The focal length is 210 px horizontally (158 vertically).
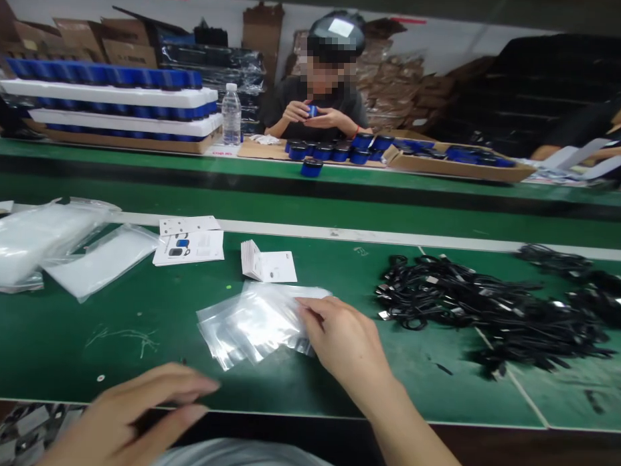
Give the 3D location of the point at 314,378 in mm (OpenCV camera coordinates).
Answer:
(3, 212, 239)

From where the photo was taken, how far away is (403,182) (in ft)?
2.509

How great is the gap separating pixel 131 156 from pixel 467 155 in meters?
1.188

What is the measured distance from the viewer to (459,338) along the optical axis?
33.3 centimetres

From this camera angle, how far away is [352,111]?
907 millimetres

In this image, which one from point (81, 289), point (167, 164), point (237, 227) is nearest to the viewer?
point (81, 289)

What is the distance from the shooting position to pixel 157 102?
0.488 meters

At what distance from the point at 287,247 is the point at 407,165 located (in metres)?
0.630

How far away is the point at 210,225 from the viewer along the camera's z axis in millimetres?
361

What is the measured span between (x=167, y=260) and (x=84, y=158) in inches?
26.32

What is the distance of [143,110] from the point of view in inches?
20.68

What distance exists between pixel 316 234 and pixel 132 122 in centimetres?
70.5

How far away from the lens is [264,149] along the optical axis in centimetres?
75.8

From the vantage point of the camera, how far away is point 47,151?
1.575ft

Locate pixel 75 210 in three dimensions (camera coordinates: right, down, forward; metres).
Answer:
(-0.376, -0.049, 0.259)

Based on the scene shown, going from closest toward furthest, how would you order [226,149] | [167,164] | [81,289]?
[81,289]
[167,164]
[226,149]

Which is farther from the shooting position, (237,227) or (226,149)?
(226,149)

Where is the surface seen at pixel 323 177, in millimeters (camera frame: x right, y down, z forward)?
(36, -230, 683)

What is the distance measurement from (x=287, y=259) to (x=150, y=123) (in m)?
0.698

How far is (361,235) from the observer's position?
45.9 centimetres

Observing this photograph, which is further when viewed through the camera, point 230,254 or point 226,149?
point 226,149

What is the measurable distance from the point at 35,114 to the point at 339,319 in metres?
1.050

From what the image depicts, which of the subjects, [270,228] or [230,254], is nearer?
[230,254]
